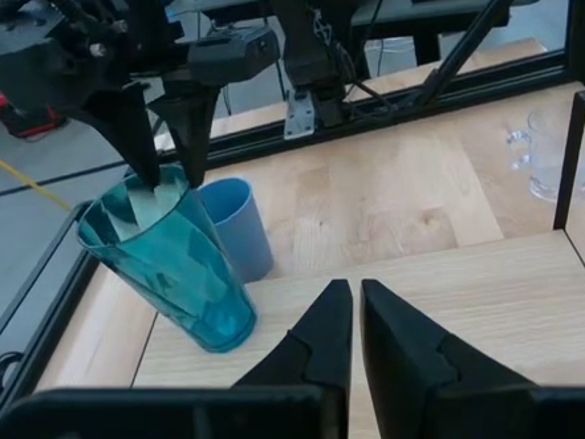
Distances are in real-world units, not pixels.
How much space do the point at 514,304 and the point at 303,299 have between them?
7.20 inches

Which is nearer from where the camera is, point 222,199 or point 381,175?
point 222,199

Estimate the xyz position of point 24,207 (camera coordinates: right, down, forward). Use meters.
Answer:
(-1.805, -0.078, 2.984)

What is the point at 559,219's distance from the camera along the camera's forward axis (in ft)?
1.20

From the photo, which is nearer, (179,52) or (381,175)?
(179,52)

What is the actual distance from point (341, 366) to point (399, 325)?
1.9cm

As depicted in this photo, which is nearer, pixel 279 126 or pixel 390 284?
pixel 390 284

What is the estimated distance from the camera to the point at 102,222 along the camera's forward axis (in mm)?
339

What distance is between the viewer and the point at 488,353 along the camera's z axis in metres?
0.31

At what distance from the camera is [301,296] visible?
1.344 ft

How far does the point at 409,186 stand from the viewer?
1.785 ft

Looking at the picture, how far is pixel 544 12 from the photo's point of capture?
0.75 m

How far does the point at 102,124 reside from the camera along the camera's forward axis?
28.4cm

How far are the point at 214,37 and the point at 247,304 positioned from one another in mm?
239

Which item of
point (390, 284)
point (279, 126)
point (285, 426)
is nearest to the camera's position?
point (285, 426)

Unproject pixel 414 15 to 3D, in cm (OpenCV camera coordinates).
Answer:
(23.1, -38.5, 80.2)

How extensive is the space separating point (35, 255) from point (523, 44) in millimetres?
2585

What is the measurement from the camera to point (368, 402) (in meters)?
0.31

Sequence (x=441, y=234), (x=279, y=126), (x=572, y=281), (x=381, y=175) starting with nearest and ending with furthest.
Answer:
(x=572, y=281), (x=441, y=234), (x=381, y=175), (x=279, y=126)

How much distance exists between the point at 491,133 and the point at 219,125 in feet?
1.64

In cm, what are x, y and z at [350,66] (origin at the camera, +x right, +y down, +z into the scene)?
(8.7, -22.7, 64.0)

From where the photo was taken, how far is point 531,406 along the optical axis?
35 millimetres

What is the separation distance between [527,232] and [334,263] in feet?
0.68
